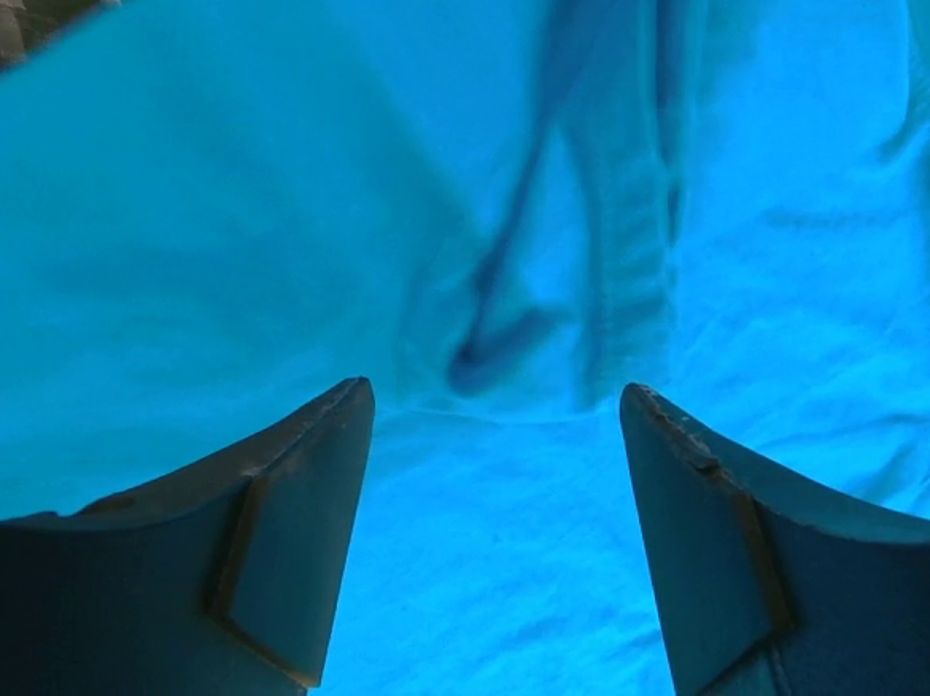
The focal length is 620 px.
Sighting down the gripper, is the blue cloth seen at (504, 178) within 1 cm of that line?
Nope

Going 2.9 cm along the direction the fingers point: short of the blue cloth still?
Yep

